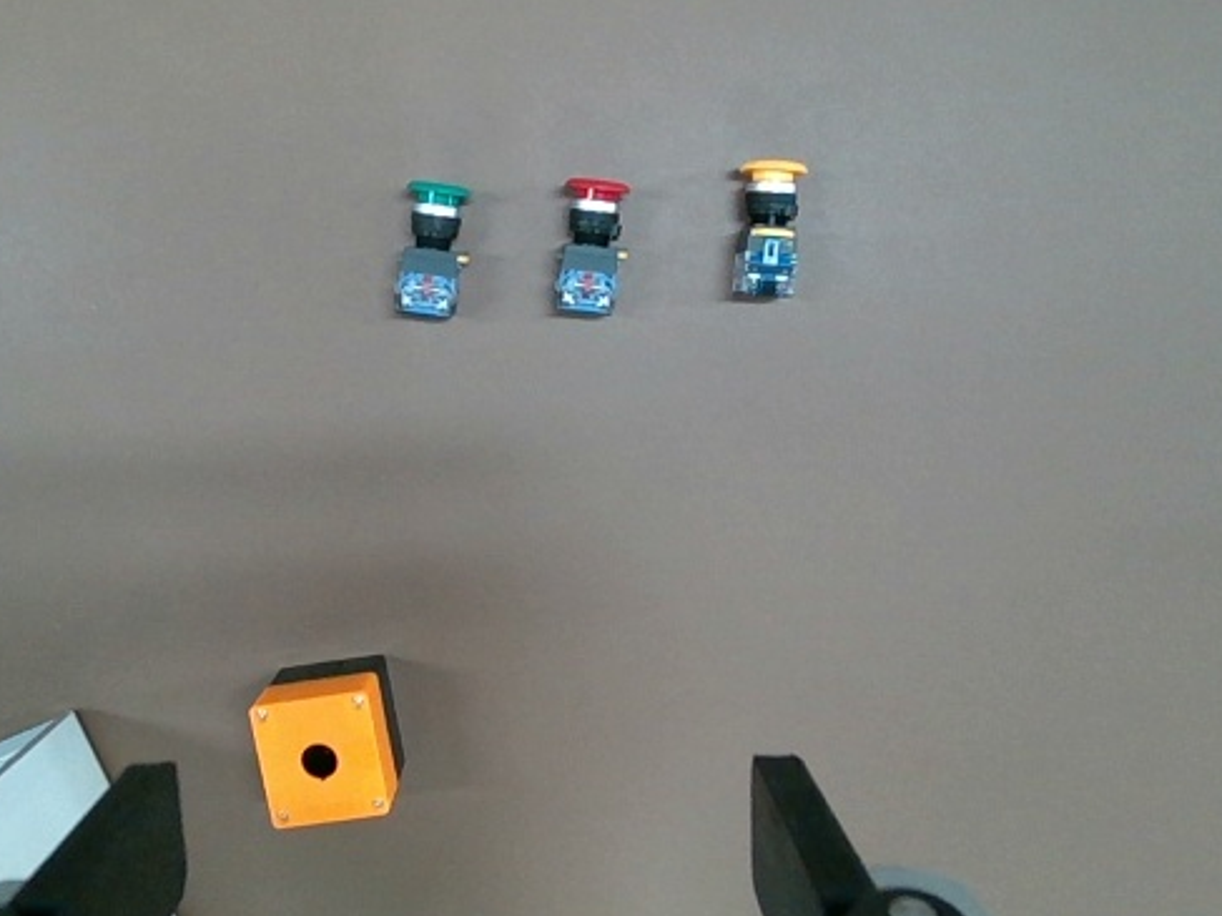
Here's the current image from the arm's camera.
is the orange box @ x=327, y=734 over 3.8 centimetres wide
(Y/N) Y
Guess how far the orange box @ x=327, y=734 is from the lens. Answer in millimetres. 572 millimetres
